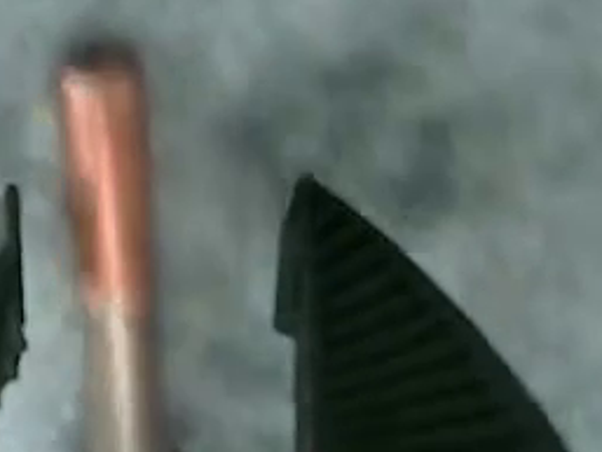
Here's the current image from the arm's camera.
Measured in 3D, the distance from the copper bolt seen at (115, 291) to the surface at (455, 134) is 4.5 cm.
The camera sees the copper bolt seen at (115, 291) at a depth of 12.8 cm.
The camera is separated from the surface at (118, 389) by 13.9 cm.
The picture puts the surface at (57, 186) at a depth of 12.7 cm.
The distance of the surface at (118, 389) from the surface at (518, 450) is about 6.0 cm.
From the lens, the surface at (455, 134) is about 13.1 cm away.
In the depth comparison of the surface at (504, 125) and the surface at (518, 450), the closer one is the surface at (518, 450).
